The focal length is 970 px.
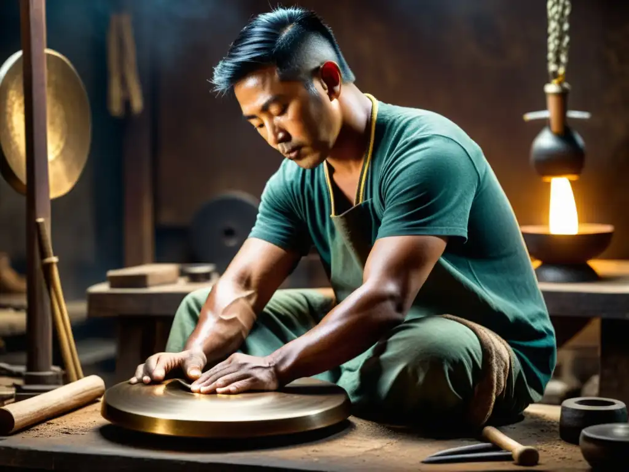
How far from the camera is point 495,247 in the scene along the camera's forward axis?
3.54m

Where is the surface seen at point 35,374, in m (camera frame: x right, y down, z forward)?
(-1.20, 0.59, 4.17)

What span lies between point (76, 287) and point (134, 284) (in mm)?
2163

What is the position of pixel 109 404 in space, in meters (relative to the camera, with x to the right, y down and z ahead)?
(-0.68, 0.56, 3.22)

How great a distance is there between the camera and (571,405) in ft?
10.6

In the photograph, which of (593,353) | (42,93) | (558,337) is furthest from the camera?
(593,353)

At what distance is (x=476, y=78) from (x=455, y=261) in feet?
12.3

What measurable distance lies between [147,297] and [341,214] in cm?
216

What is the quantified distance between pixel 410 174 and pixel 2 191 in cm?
459

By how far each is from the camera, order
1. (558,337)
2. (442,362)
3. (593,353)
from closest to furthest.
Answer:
1. (442,362)
2. (558,337)
3. (593,353)

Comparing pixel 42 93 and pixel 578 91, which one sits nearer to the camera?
pixel 42 93

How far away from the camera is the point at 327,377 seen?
3756 mm

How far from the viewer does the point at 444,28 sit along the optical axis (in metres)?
7.02

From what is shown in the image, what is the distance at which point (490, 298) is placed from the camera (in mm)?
3480

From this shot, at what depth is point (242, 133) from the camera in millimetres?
7477

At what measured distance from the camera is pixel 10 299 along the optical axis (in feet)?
21.8

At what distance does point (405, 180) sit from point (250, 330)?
920mm

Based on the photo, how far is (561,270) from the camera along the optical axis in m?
5.27

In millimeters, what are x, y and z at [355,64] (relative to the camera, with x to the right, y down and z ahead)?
(306, -1268, 7195)

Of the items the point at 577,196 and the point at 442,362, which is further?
the point at 577,196

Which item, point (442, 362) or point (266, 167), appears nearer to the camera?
point (442, 362)

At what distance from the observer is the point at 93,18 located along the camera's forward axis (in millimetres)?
7461

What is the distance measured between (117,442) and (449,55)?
462cm
